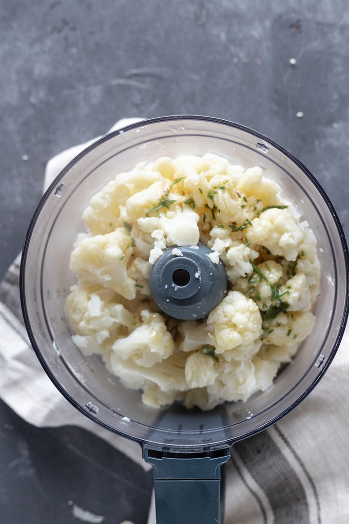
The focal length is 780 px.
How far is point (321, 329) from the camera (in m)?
0.495
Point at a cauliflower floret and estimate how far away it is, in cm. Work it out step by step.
Pixel: (114, 199)
Edge pixels: (87, 226), (144, 170)
Span in the image = √((144 - 87)² + (226 - 170)²) = 80 px
Real span ≈ 5.0 cm
Depth = focal length × real span / span in the image = 780 × 5.0 / 80 = 48.8 cm
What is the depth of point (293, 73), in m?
0.577
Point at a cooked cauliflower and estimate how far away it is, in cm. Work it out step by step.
Pixel: (232, 241)
Edge pixels: (173, 159), (213, 407)
Span in the image = √((213 - 173)² + (407 - 159)²) = 251 px
Real span ≈ 15.3 cm
Depth = focal length × real span / span in the image = 780 × 15.3 / 251 = 47.5 cm
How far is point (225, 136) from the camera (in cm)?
50.2
